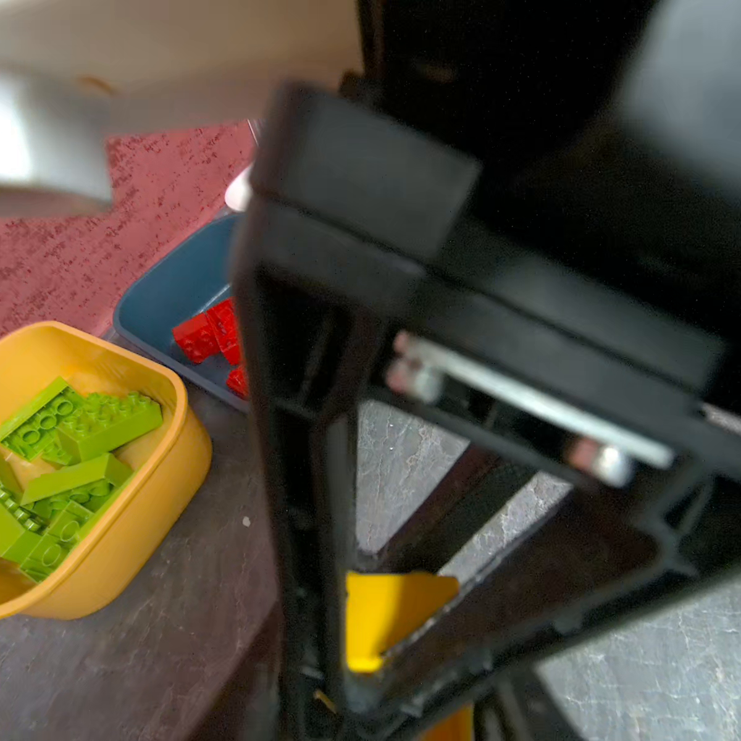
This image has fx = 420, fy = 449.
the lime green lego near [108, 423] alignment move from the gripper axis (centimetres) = left by 20.9, down by 9.4
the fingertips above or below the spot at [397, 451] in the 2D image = below
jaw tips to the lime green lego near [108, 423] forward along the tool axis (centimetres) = 21.4
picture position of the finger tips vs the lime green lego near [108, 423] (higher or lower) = lower
